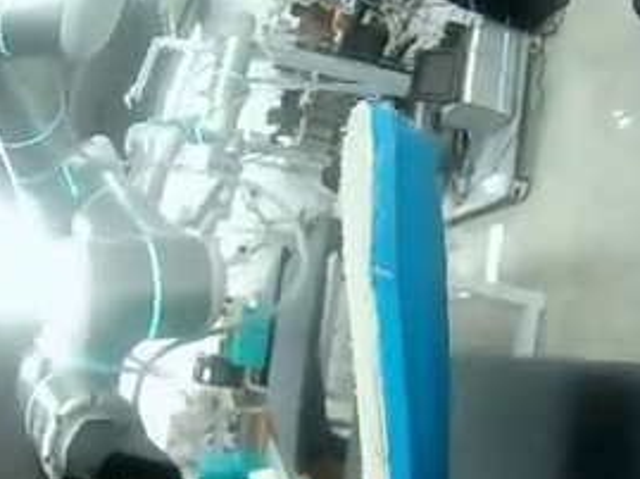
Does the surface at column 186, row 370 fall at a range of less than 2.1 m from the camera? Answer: No.
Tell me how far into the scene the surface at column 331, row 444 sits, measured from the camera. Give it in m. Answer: 1.29 m.
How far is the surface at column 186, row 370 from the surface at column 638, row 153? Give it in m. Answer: 4.65 m.
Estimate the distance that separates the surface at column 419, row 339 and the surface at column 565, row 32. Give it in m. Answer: 2.02 m.
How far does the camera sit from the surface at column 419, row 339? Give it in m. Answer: 0.08 m.
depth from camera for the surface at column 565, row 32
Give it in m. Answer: 1.68 m.
